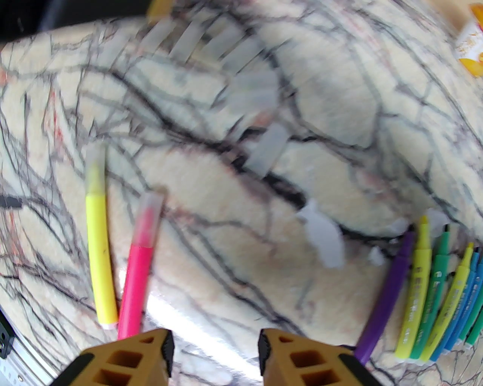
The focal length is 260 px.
If I wanted my jaws lined up with the yellow pen at (99, 245), how far would I slide sideways?
(a) right: 0.083m
(b) left: 0.083m
Answer: (b) left: 0.083m
Sideways distance, fingertips to the purple pen at (388, 298)?
(a) left: 0.120m
(b) right: 0.120m
Answer: (b) right: 0.120m
Am I to the right of the pink pen at (136, 271), meaning I should slide left?
(a) No
(b) Yes
Answer: (b) Yes
